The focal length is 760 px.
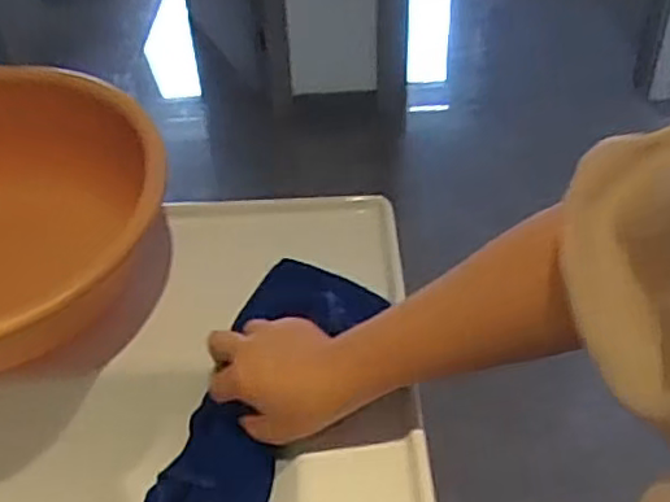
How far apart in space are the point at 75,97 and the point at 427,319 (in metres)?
0.393

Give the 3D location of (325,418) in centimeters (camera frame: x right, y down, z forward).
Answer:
(-0.7, 11.4, 51.4)

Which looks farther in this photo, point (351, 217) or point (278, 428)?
point (351, 217)

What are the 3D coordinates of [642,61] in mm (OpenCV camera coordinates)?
(916, -565, 2249)

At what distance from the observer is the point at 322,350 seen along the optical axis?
515mm

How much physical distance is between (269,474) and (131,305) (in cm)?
21.8

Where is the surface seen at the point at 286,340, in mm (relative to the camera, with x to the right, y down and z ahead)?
(-35, 64, 539)

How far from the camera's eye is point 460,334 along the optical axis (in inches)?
18.23

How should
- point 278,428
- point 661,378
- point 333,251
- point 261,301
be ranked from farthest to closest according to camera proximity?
1. point 333,251
2. point 261,301
3. point 278,428
4. point 661,378

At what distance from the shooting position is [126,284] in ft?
2.266

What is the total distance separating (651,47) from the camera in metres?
2.244

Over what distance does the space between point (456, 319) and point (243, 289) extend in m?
0.303

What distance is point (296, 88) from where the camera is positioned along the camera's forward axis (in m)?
2.297

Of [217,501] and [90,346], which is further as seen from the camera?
[90,346]

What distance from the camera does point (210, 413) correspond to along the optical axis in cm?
58.4

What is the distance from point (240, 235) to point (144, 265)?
9.5cm

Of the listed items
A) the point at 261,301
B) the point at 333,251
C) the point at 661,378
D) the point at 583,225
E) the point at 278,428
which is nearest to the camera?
the point at 661,378

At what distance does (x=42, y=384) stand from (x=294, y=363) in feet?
0.823

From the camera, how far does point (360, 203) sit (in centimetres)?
73.5

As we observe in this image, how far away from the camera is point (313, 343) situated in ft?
1.738

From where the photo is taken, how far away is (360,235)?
732 millimetres

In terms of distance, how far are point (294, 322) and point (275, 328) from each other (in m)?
0.015

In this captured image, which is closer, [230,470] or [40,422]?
[230,470]
